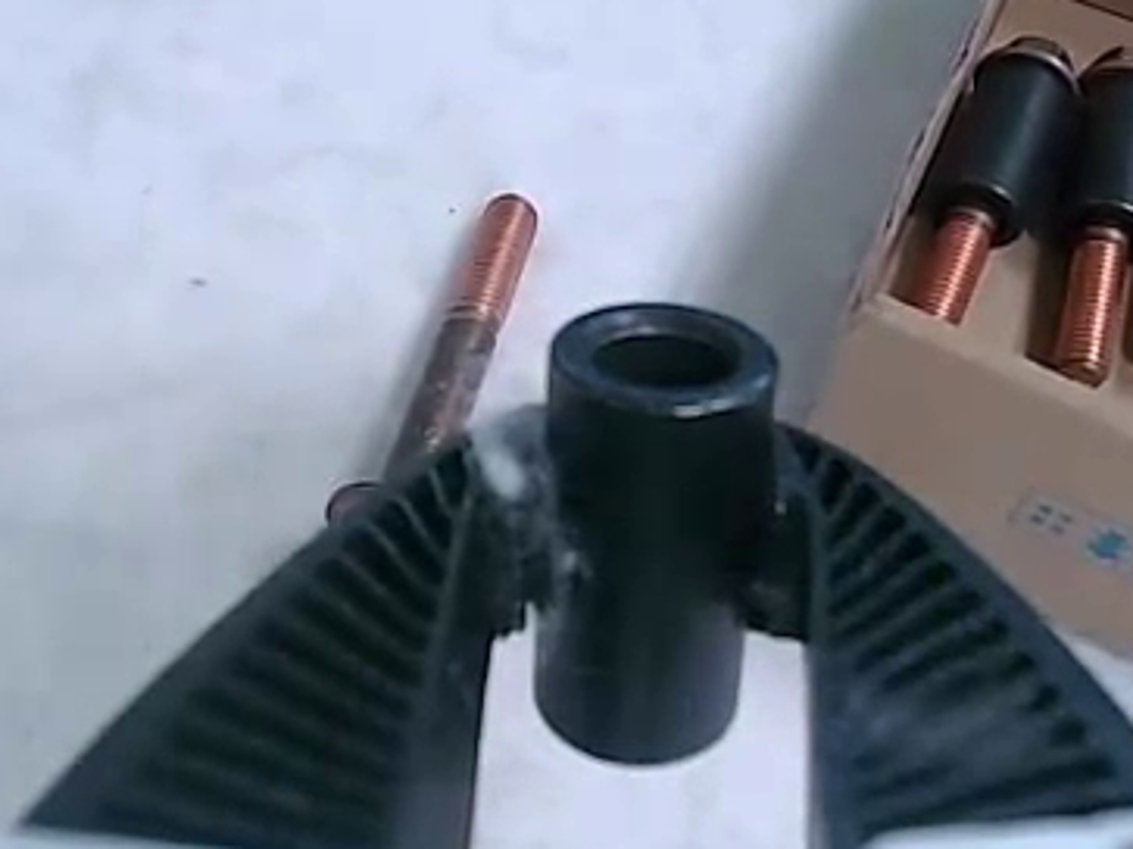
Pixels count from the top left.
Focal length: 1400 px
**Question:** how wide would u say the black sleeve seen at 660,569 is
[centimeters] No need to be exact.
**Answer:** About 2 cm.

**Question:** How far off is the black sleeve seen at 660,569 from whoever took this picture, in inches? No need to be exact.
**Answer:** About 5 in from the camera.

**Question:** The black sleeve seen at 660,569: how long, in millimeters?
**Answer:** About 42 mm, I think.

